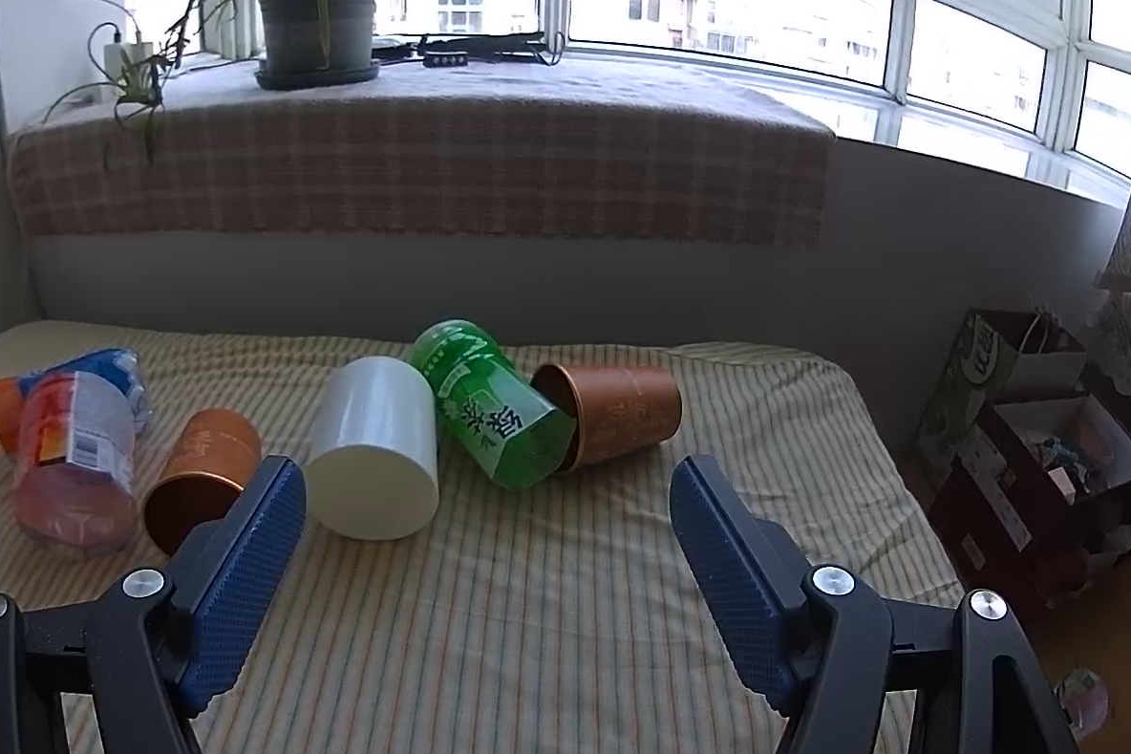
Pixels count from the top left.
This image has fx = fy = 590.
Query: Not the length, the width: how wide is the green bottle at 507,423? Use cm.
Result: 5.4 cm.
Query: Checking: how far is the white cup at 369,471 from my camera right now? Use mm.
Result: 285 mm.
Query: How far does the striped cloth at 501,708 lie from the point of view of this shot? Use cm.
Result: 22.2 cm.
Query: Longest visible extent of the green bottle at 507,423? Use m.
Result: 0.123 m.
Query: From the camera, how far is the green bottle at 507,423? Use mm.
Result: 325 mm.
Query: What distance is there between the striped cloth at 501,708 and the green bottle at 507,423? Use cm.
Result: 15.6 cm.
